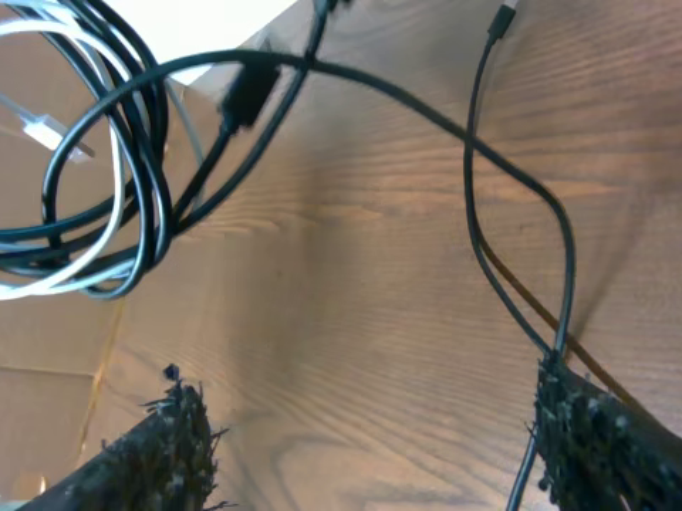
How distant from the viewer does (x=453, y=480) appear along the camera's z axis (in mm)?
270

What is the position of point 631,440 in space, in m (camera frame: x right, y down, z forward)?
(0.043, 0.027, 0.066)

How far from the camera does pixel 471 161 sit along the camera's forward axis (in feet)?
1.062

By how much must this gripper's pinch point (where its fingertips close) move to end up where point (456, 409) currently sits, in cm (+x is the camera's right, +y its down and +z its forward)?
(6.8, 6.1, 18.7)

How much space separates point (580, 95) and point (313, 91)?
32.8cm

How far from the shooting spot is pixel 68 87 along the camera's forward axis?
819 millimetres

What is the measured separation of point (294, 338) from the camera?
431 millimetres

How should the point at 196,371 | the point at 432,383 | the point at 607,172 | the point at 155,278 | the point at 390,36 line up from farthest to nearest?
the point at 155,278, the point at 196,371, the point at 390,36, the point at 432,383, the point at 607,172

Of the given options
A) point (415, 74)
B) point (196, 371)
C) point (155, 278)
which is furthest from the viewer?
point (155, 278)

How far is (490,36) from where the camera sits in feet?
1.120

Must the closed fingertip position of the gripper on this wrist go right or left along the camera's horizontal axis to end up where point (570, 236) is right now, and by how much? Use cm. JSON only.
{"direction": "right", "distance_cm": 12.6}

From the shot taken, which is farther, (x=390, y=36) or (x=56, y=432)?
(x=56, y=432)

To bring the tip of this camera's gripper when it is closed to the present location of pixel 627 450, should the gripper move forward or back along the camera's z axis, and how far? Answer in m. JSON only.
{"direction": "back", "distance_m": 0.029}

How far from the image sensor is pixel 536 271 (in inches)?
10.40

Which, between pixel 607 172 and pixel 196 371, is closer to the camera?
pixel 607 172

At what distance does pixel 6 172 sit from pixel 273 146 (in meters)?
0.503

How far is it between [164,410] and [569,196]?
24.8 cm

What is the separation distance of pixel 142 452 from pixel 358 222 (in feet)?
1.108

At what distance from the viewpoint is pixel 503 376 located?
26.3 cm

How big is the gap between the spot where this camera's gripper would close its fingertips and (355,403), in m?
0.266

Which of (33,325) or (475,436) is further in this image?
(33,325)

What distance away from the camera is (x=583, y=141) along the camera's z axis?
0.263 metres

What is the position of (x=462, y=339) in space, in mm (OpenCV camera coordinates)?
(78, 54, 291)

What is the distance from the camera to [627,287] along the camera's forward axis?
0.225 meters

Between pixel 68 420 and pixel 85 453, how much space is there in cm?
6.6

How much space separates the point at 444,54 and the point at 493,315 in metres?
0.225

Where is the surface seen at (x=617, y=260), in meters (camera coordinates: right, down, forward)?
(0.143, 0.003, 0.231)
